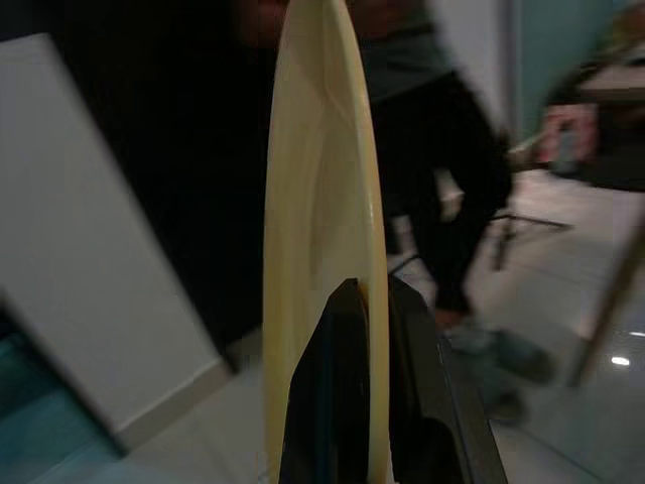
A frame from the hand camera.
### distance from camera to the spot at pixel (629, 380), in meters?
0.909 m

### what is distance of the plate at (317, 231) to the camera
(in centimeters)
15.9 cm

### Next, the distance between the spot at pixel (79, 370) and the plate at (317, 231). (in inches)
41.0 in

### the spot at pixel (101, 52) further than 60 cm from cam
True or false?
True

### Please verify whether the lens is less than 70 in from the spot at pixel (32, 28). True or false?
True

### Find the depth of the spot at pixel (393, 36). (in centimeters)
84.2 cm

